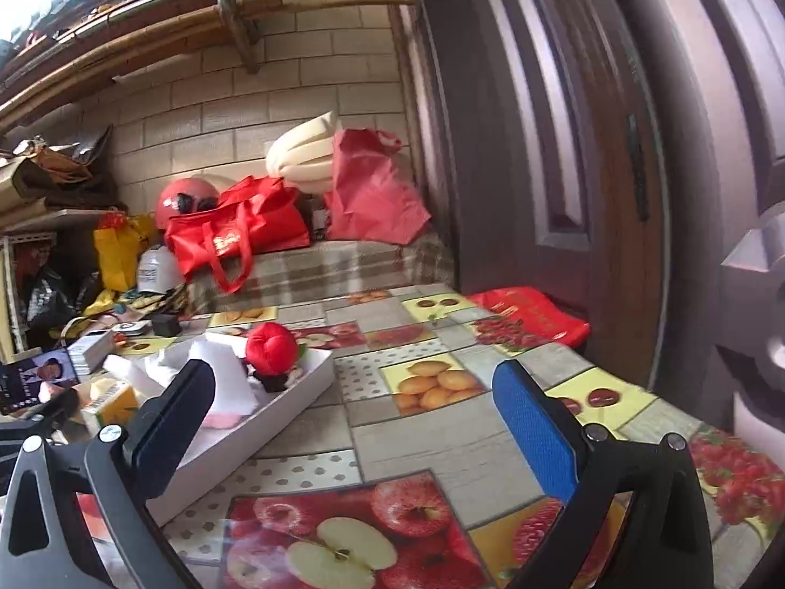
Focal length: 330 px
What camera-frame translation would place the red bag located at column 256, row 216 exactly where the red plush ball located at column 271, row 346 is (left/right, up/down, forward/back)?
Right 0.159 m, down 0.222 m, back 0.473 m.
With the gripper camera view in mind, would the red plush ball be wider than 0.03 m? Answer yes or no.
Yes.
